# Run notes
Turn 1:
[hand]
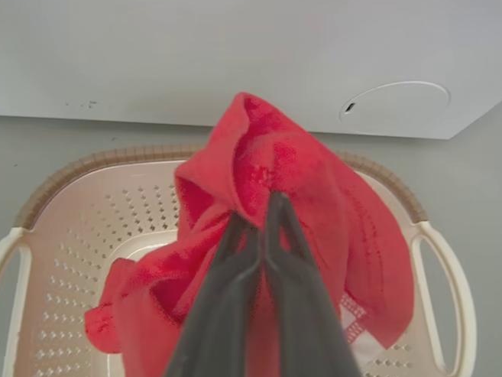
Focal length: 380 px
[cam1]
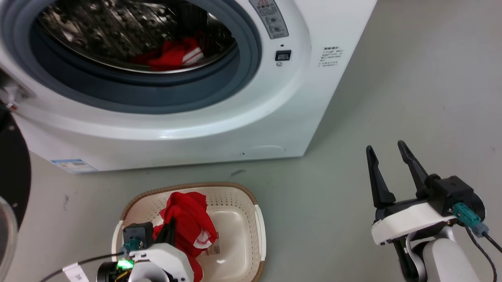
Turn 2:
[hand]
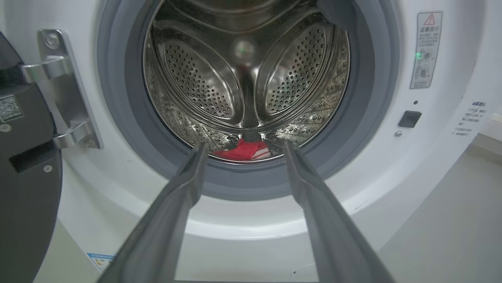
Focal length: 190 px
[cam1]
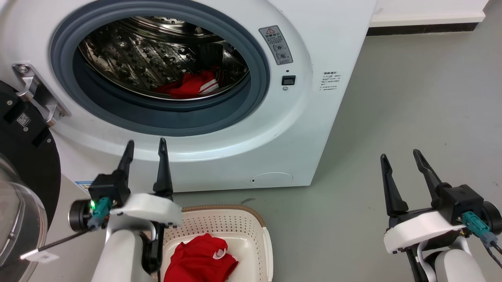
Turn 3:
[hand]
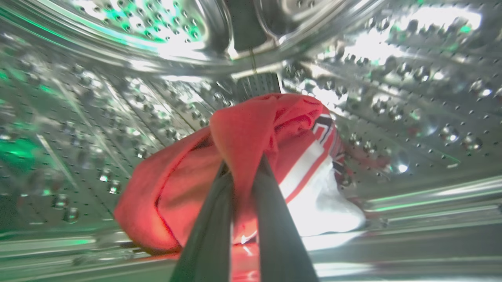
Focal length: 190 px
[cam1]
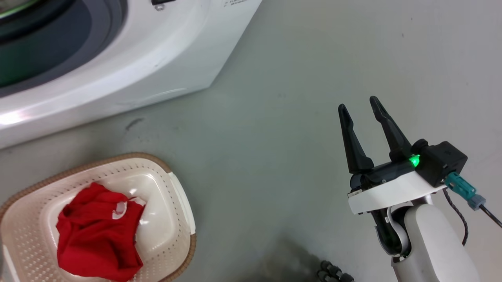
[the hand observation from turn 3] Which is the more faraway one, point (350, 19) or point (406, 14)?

point (350, 19)

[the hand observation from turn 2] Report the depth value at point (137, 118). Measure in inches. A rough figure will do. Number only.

10

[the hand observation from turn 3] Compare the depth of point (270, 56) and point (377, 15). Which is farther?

point (270, 56)

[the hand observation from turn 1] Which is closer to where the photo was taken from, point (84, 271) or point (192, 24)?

point (192, 24)

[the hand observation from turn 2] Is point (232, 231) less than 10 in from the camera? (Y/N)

N

